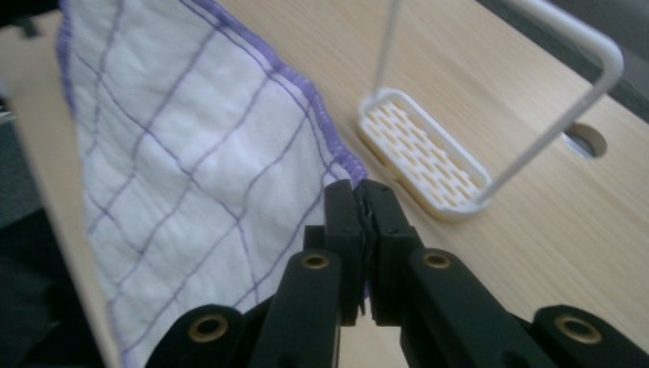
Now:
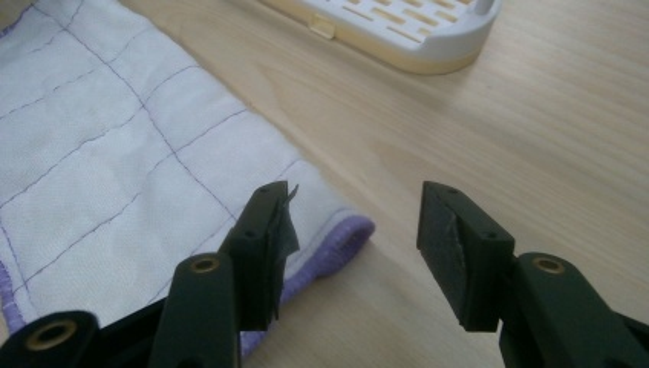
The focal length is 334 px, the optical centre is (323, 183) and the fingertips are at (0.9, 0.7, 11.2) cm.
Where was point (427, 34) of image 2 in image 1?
[447, 202]
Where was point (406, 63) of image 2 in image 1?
[432, 211]
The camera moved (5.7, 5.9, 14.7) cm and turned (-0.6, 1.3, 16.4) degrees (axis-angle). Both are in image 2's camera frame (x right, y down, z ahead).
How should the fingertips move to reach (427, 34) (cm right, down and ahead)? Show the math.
In image 1: (447, 202)
Lens distortion: small
Without the rotation = (447, 202) rotated by (0.6, -1.3, -16.4) degrees = (438, 164)
Shift in y = 164 - 34 = 130 px
Pixels from centre = 164 - 183 = -19 px
Depth = (focal length × move down - pixels from centre × move ahead) / shift = (334 × 5.9 - (-19) × 14.7) / 130 = (1970.6 - (-279.3)) / 130 = 2249.9 / 130 = 17.3 cm
Right of the camera = (x - centre x) × depth / focal length = (427 - 323) × 17.3 / 334 = 5.4 cm
Down from the camera = (y - centre y) × depth / focal length = (34 - 183) × 17.3 / 334 = -7.7 cm
From the fingertips = (right, down, depth) - fingertips = (5.4, -7.7, 17.3) - (0.9, 0.7, 11.2) = (4.5, -8.4, 6.1) cm
If I closed now, would that point be between the fingertips? no
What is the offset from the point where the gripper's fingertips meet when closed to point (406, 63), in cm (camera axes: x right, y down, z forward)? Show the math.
In image 1: (432, 211)
Lens distortion: small
Without the rotation = (432, 211) rotated by (0.6, -1.3, -16.4) degrees = (427, 177)
Shift in y = 177 - 63 = 114 px
Pixels from centre = 177 - 183 = -6 px
Depth = (focal length × move down - pixels from centre × move ahead) / shift = (334 × 5.9 - (-6) × 14.7) / 114 = (1970.6 - (-88.2)) / 114 = 2058.8 / 114 = 18.1 cm
Right of the camera = (x - centre x) × depth / focal length = (406 - 323) × 18.1 / 334 = 4.5 cm
Down from the camera = (y - centre y) × depth / focal length = (63 - 183) × 18.1 / 334 = -6.5 cm
From the fingertips = (right, down, depth) - fingertips = (4.5, -6.5, 18.1) - (0.9, 0.7, 11.2) = (3.6, -7.2, 6.9) cm
If I closed now, would that point be between the fingertips? no
